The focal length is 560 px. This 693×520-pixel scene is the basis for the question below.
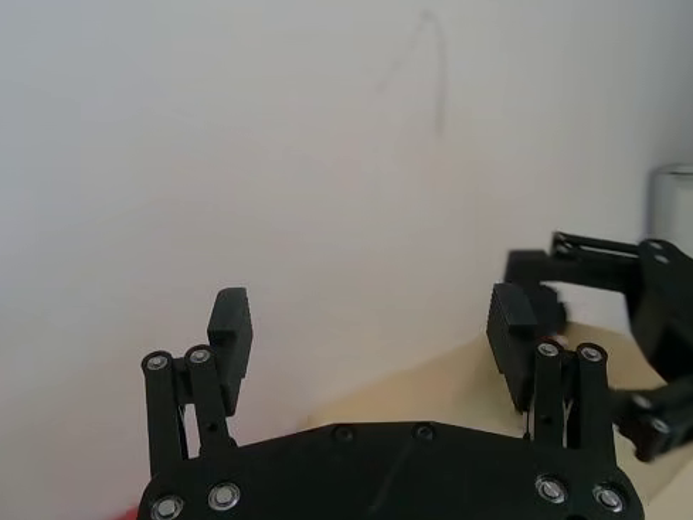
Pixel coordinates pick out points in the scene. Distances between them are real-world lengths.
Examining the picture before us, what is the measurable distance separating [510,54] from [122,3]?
42.7 cm

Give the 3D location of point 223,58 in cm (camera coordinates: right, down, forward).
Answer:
(-8.6, -14.1, 38.9)

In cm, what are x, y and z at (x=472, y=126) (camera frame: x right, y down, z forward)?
(13.3, -14.1, 58.6)

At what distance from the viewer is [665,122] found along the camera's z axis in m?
0.918

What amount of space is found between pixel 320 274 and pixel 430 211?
0.492 feet

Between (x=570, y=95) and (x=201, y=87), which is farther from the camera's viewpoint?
(x=570, y=95)

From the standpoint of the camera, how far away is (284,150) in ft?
1.424

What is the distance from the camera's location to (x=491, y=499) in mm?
107

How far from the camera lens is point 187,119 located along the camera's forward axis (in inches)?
14.87

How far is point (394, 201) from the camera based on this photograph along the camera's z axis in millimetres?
526

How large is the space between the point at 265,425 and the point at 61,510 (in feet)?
0.502

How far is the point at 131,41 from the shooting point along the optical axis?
34.4 centimetres

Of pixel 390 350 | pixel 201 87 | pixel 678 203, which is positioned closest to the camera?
pixel 201 87

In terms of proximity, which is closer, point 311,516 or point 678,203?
point 311,516

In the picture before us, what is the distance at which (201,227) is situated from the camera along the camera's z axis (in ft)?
1.295

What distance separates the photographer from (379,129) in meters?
0.500

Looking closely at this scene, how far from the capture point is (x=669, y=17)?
861 millimetres

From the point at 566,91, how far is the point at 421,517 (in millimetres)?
695

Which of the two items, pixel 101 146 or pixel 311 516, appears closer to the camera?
pixel 311 516

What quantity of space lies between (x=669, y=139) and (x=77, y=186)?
3.105ft

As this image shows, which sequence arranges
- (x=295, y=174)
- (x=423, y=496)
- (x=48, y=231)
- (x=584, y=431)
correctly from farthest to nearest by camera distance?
1. (x=295, y=174)
2. (x=48, y=231)
3. (x=584, y=431)
4. (x=423, y=496)

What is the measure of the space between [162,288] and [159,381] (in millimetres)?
243

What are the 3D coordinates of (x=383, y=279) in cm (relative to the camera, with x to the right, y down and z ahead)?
(3.5, 1.8, 52.5)
